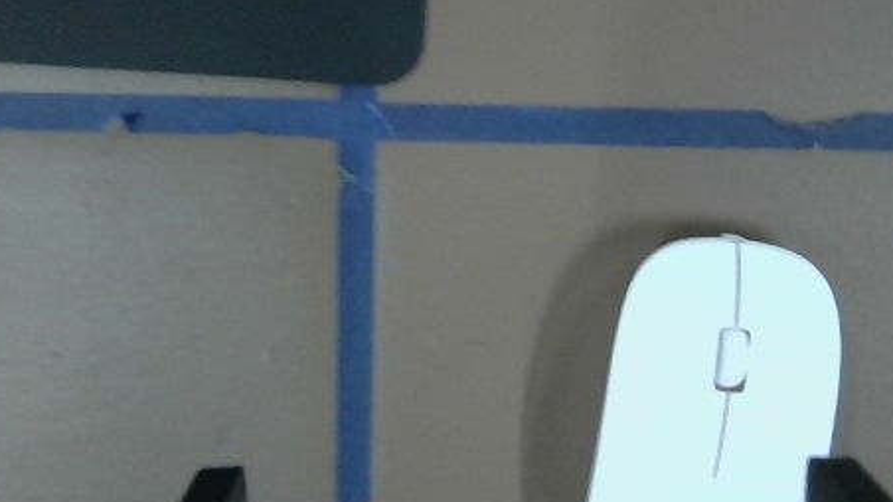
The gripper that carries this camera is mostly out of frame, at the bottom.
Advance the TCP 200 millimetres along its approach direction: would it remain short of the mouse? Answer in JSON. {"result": false}
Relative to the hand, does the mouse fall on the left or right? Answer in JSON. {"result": "right"}
